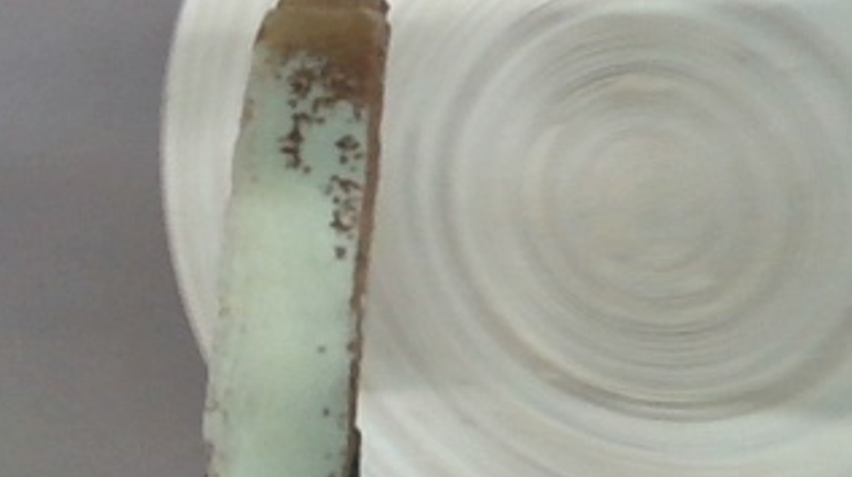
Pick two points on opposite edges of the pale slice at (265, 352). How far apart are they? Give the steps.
Physical size ~ 1.9 cm
Opposite edges: (211, 348), (356, 360)
Apparent size = sqrt((356 - 211)**2 + (360 - 348)**2) = 145 px
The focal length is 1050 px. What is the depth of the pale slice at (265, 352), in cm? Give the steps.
Distance = focal length * physical size / apparent size = 1050 * 1.9 / 145 = 13.8 cm
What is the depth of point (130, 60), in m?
0.38
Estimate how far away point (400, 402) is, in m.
0.34
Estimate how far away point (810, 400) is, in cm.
28.5
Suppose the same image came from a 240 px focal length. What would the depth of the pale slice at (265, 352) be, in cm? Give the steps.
Distance = focal length * physical size / apparent size = 240 * 1.9 / 145 = 3.1 cm
